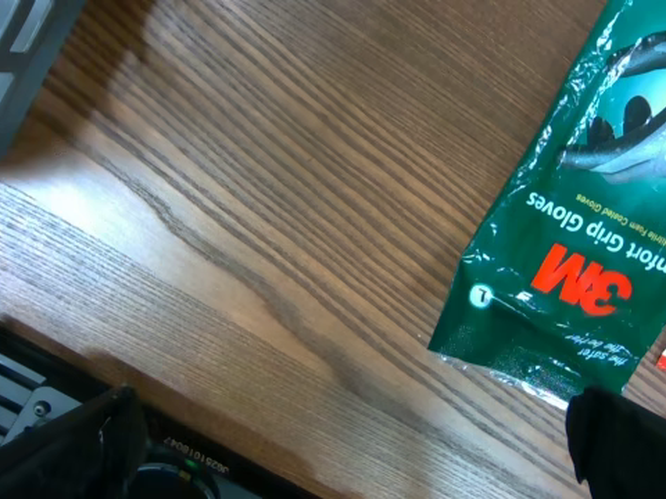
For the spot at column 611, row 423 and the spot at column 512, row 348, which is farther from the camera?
the spot at column 512, row 348
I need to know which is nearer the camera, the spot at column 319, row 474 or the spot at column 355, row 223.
the spot at column 355, row 223
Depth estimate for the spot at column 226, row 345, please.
28.9 cm
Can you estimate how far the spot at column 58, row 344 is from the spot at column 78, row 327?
1.8 cm
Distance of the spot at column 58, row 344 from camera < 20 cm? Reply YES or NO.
NO
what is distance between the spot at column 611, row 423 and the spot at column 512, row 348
19.3 cm
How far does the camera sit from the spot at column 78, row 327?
28.8 cm
